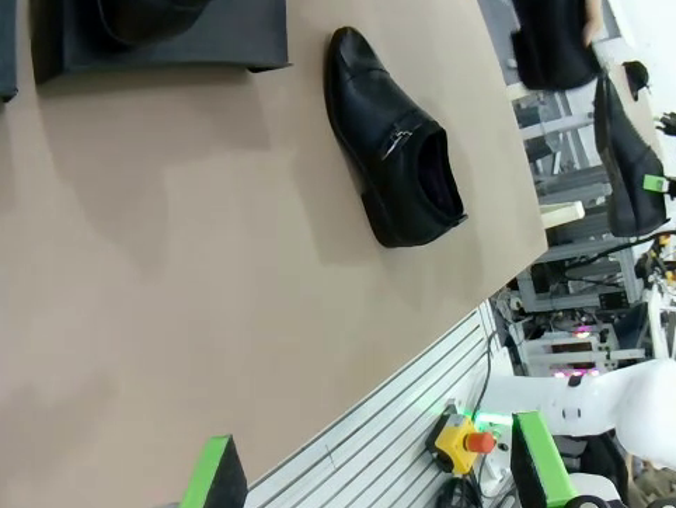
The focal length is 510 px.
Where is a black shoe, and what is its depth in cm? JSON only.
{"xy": [397, 145], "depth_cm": 52.4}
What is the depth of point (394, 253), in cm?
61.9
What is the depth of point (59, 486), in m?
0.299
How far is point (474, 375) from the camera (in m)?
0.984
